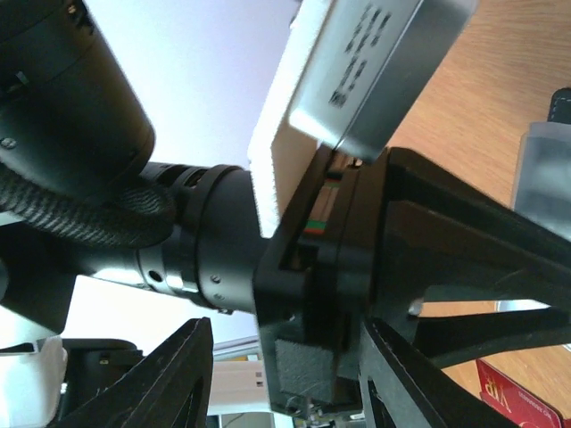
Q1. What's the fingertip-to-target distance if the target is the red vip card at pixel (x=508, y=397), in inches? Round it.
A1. approx. 9 in

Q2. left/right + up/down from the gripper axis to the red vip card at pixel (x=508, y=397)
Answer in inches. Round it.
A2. 6 in right, 5 in down

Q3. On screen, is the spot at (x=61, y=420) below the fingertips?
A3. yes

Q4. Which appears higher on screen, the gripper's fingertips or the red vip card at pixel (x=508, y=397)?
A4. the gripper's fingertips

